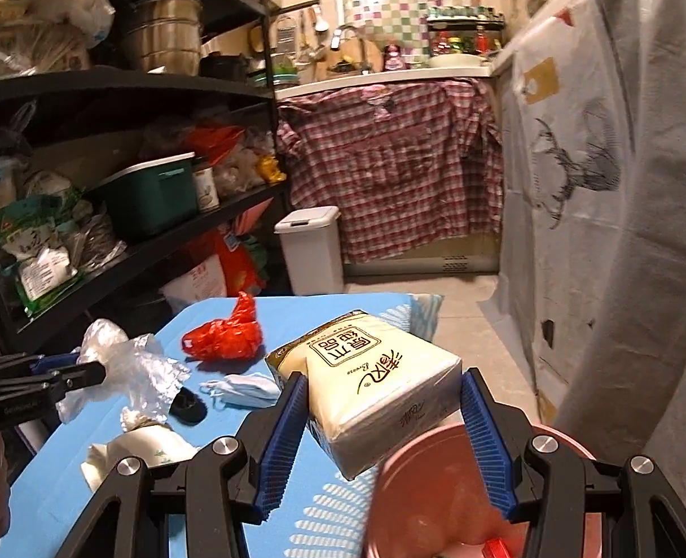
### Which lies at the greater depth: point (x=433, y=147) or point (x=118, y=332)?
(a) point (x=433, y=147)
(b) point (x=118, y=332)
(a)

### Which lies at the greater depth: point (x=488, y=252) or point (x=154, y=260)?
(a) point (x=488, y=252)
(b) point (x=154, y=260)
(a)

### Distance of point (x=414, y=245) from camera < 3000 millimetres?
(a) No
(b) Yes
(b)

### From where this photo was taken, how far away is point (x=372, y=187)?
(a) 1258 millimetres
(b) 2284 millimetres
(a)

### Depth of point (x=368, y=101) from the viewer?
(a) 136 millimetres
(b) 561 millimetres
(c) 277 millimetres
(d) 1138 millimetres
(d)

